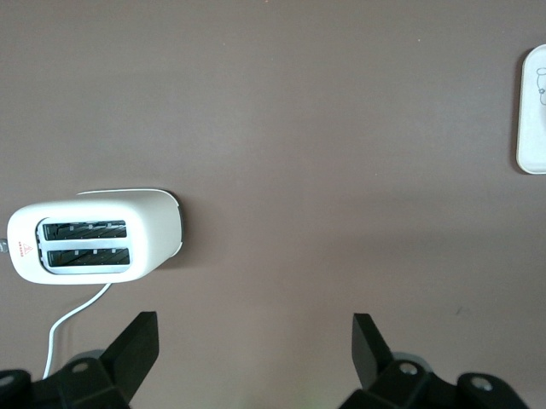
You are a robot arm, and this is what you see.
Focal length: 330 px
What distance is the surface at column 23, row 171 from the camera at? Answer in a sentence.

That's 64.2 centimeters.

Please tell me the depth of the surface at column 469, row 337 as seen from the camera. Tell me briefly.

Close to 65.2 centimeters.

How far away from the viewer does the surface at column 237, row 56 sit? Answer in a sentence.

Its depth is about 59.4 centimeters.

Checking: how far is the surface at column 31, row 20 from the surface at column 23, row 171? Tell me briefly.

27.8 centimeters

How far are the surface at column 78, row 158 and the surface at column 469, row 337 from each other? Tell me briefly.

roughly 84.5 centimeters

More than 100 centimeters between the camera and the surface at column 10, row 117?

No

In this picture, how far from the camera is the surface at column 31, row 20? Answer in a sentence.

I'd say 60.0 centimeters.

